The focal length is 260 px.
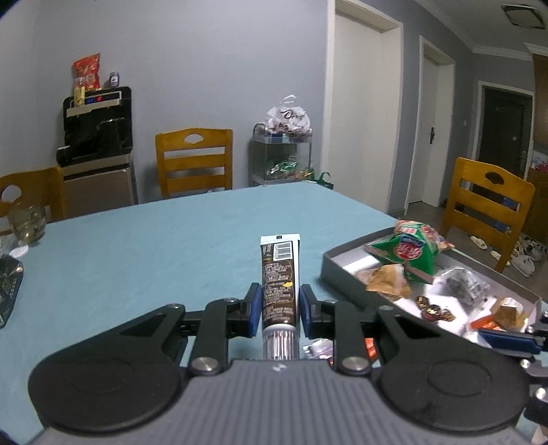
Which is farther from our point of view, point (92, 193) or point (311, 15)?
point (311, 15)

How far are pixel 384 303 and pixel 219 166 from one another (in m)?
1.353

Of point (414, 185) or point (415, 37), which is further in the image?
point (414, 185)

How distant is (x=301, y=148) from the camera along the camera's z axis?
5.228ft

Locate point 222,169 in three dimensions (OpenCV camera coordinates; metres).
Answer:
(-0.328, -0.333, 1.454)

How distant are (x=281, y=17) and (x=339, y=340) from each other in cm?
185.2

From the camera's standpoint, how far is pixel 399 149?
2.239 metres

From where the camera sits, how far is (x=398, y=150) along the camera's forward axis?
87.52 inches

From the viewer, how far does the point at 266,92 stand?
145.8 centimetres

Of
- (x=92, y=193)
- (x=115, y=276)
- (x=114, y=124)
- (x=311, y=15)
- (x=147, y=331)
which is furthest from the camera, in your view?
(x=311, y=15)

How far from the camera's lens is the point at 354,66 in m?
1.795

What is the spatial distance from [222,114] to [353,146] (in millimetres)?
1248

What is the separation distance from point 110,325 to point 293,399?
0.921 feet

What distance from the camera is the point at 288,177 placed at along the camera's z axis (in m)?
1.550

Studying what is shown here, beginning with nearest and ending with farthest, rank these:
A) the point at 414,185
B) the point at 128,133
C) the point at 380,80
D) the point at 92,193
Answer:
the point at 92,193, the point at 128,133, the point at 380,80, the point at 414,185

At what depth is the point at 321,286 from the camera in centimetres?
32.8

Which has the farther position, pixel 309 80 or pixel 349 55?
pixel 349 55

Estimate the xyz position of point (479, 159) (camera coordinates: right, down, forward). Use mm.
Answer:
(3164, -1044, 2943)

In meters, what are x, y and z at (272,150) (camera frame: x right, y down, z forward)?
(-0.034, -0.471, 1.537)

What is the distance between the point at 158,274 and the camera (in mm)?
332

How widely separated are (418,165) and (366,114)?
1283mm

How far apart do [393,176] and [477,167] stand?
1.503 metres

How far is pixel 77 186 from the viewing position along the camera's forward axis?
829 mm
